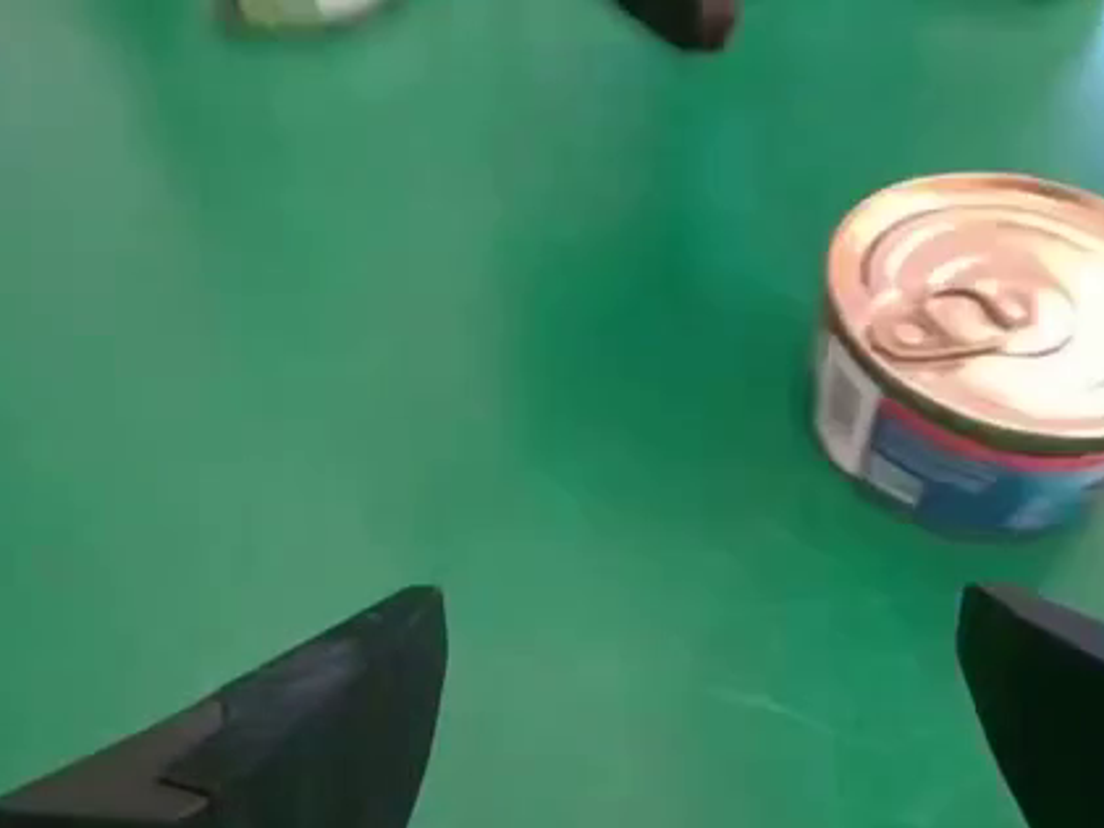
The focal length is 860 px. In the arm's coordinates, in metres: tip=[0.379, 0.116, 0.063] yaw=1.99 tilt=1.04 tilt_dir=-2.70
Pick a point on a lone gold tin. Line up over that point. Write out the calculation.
Lone gold tin: at (1026, 341)
Spot straight below the gripper: (701, 804)
Gap right in the picture ≈ 0.072 m
Gap up in the picture ≈ 0.083 m
Picture right, in the arm's axes = (cos(yaw), sin(yaw)) = (cos(1.99), sin(1.99)) = (-0.407, 0.913)
Picture up, in the arm's axes = (-sin(yaw), cos(yaw)) = (-0.913, -0.407)
Move = gap right * picture right + gap up * picture up = 0.072 * (-0.407, 0.913) + 0.083 * (-0.913, -0.407) = (-0.105, 0.032) m
New position = tip + move = (0.379, 0.116) + (-0.105, 0.032) = (0.274, 0.148) m
Length of the move = sqrt((-0.105)^2 + 0.032^2) = 0.110 m
Lined up before moving (within 0.02 m)? 0.110 >= 0.02, so no
